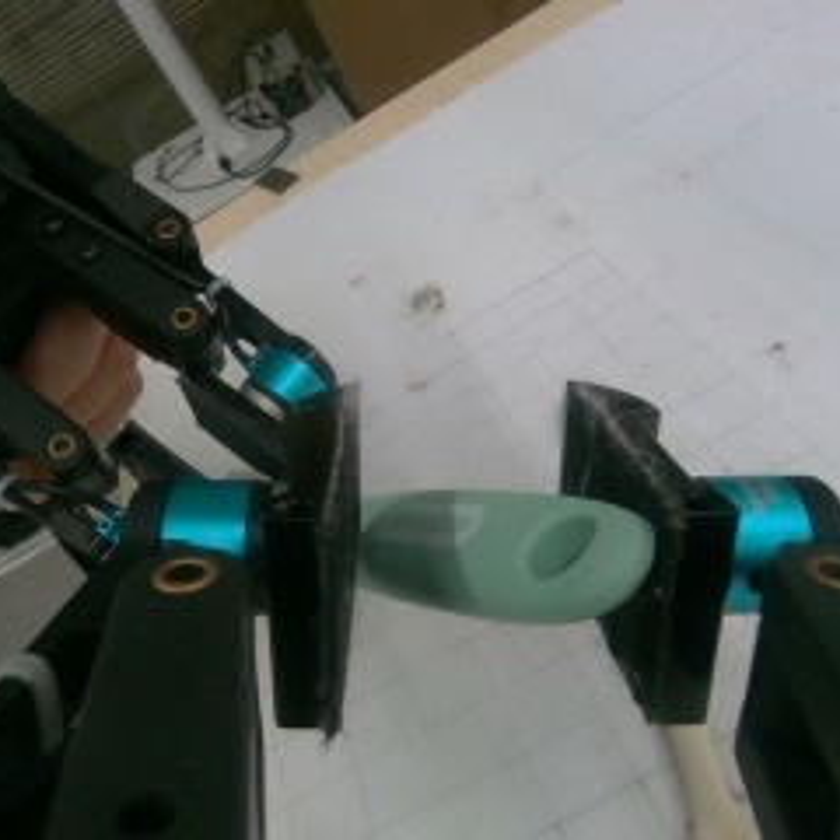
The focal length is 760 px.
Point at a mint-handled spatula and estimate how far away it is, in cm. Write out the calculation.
Pixel: (526, 558)
Edges: (507, 495), (507, 621)
Apparent size = 621 - 495 = 126 px
Actual size ≈ 1.4 cm
Distance = focal length * actual size / apparent size = 760 * 1.4 / 126 = 8.4 cm
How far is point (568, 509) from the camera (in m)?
0.083
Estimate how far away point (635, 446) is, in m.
0.090
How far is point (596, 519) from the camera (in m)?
0.081
